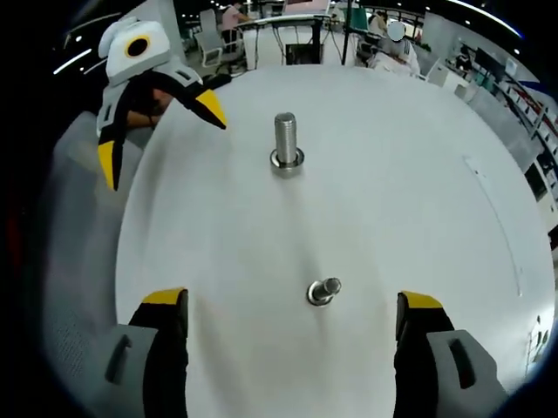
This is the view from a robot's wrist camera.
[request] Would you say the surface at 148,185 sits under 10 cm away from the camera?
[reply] no
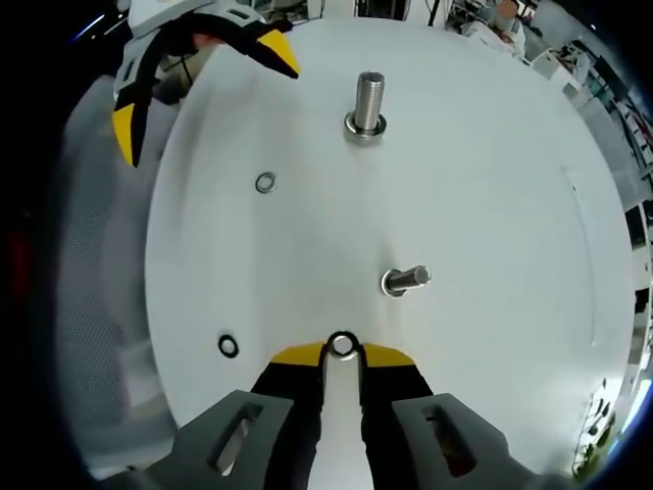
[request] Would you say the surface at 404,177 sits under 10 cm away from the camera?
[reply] no
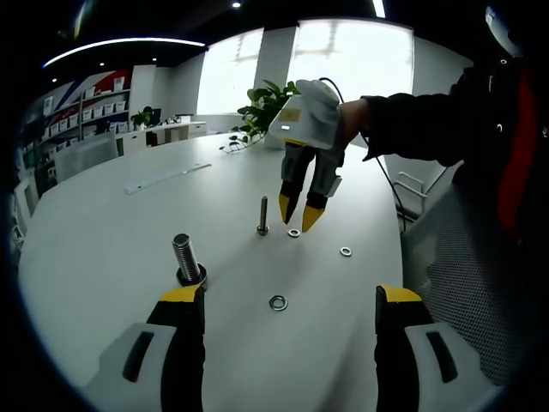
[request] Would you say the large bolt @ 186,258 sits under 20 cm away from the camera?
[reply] yes
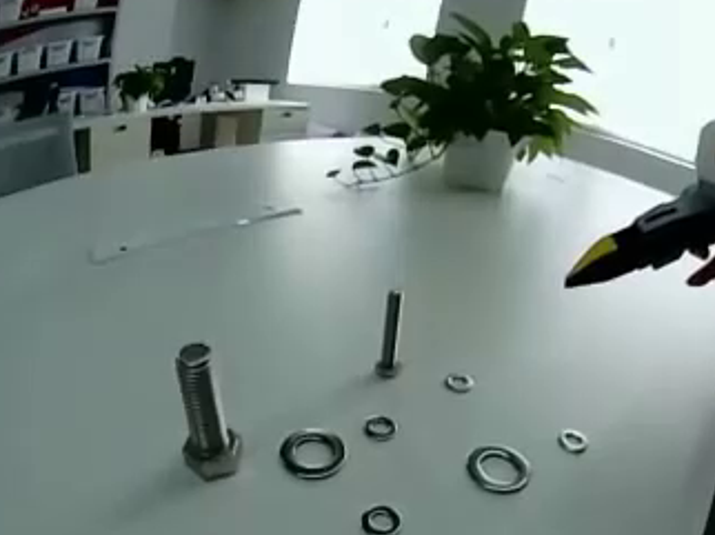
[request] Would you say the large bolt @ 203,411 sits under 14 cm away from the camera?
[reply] no
